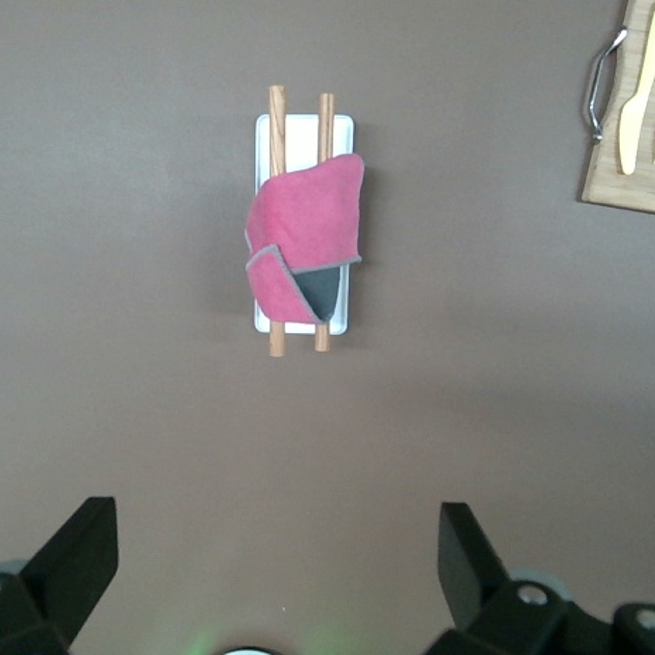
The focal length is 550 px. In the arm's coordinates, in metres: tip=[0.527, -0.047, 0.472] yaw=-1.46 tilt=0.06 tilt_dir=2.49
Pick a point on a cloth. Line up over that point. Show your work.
Cloth: at (304, 213)
Spot straight below the gripper: (320, 333)
Error right in the picture: about -0.011 m
Error up in the picture: about 0.114 m
Picture right, in the arm's axes = (cos(yaw), sin(yaw)) = (cos(-1.46), sin(-1.46)) = (0.111, -0.994)
Picture up, in the arm's axes = (-sin(yaw), cos(yaw)) = (0.994, 0.111)
Move = error right * picture right + error up * picture up = -0.011 * (0.111, -0.994) + 0.114 * (0.994, 0.111) = (0.112, 0.024) m
Goal = tip + move = (0.527, -0.047) + (0.112, 0.024) = (0.639, -0.023) m
Length of the move = sqrt(0.112^2 + 0.024^2) = 0.115 m
Lined up before the move (within 0.02 m)? 0.115 >= 0.02, so no
